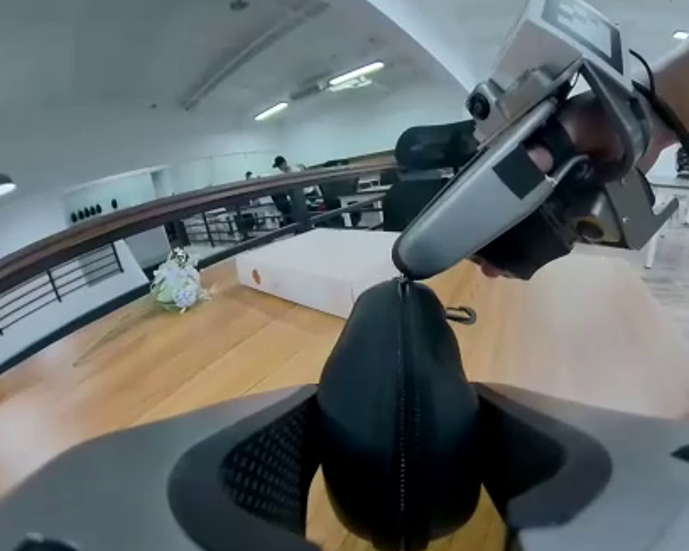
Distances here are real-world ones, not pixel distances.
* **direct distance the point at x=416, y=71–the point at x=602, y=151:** 201 in
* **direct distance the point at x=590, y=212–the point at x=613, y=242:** 1 in
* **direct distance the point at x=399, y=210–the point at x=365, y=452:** 33 in
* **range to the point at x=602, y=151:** 3 in
